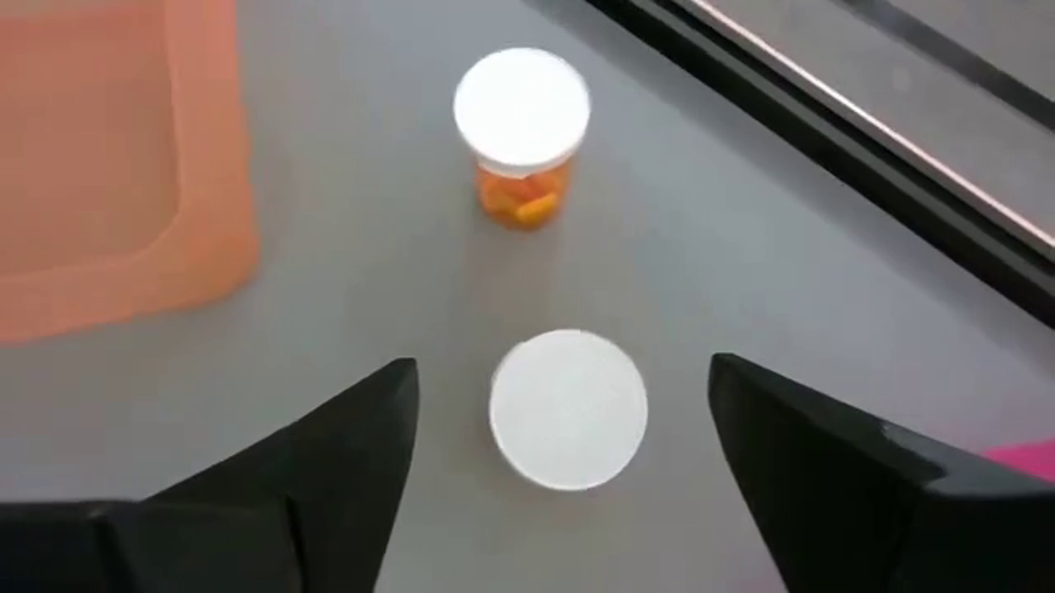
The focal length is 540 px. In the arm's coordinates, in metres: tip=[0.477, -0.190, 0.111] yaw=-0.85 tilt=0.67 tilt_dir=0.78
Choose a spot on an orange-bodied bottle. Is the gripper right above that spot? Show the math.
Orange-bodied bottle: pixel (521, 96)
Going straight down, the gripper lands at: (567, 416)
Offset right in the image: about -0.014 m
Offset up in the image: about 0.095 m
Image right, in the arm's axes = (cos(yaw), sin(yaw)) = (cos(-0.85), sin(-0.85)) = (0.660, -0.751)
Image up, in the arm's axes = (-sin(yaw), cos(yaw)) = (0.751, 0.660)
Move = offset right * image right + offset up * image up = -0.014 * (0.660, -0.751) + 0.095 * (0.751, 0.660) = (0.062, 0.073) m
Goal = tip + move = (0.477, -0.190) + (0.062, 0.073) = (0.539, -0.117) m
Length of the move = sqrt(0.062^2 + 0.073^2) = 0.096 m
Lined up (within 0.02 m)? 0.096 >= 0.02, so no
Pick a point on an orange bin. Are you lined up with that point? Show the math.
Orange bin: pixel (129, 228)
Going straight down, the gripper lands at: (567, 416)
Offset right in the image: about -0.178 m
Offset up in the image: about 0.075 m
Image right, in the arm's axes = (cos(yaw), sin(yaw)) = (cos(-0.85), sin(-0.85)) = (0.660, -0.751)
Image up, in the arm's axes = (-sin(yaw), cos(yaw)) = (0.751, 0.660)
Move = offset right * image right + offset up * image up = -0.178 * (0.660, -0.751) + 0.075 * (0.751, 0.660) = (-0.061, 0.183) m
Goal = tip + move = (0.477, -0.190) + (-0.061, 0.183) = (0.416, -0.007) m
Length of the move = sqrt((-0.061)^2 + 0.183^2) = 0.193 m
Lined up (within 0.02 m)? 0.193 >= 0.02, so no
